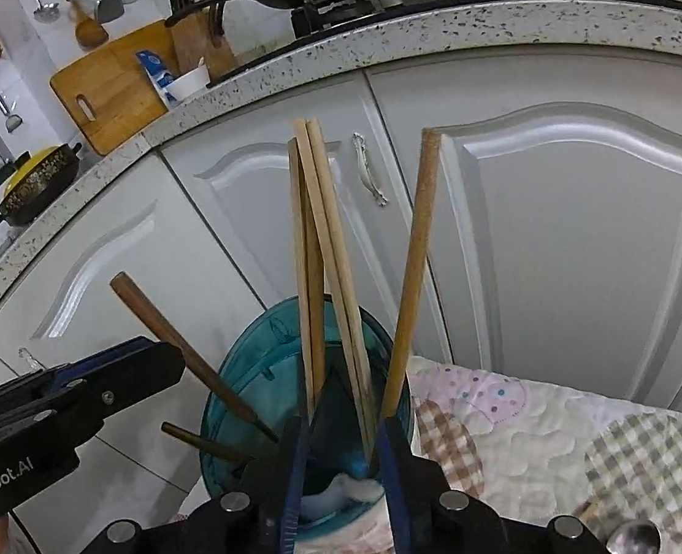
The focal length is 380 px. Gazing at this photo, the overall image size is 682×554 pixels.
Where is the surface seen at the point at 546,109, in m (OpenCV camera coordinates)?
(0.201, -0.174, 0.310)

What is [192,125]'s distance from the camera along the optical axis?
0.521 meters

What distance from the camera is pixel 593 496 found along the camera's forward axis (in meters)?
0.177

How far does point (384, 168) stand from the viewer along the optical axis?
18.22 inches

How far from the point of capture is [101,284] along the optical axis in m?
0.567

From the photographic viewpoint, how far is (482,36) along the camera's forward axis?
0.889 feet

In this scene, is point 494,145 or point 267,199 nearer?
point 494,145

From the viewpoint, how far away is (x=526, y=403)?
25.1 cm

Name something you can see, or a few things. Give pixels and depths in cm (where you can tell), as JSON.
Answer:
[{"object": "metal spoon", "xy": [635, 543]}, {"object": "table", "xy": [547, 451], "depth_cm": 21.6}]

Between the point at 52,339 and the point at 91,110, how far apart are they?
0.587 meters

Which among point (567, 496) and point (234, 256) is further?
point (234, 256)

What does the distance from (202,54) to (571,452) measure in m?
1.047

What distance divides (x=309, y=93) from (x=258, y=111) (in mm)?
92

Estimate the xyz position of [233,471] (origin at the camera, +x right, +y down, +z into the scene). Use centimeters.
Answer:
(-6.0, 10.6, 18.3)

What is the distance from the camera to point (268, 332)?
0.706 feet

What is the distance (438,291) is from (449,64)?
0.349m

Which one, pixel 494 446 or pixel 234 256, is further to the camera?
pixel 234 256

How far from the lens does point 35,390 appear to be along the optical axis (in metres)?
0.125
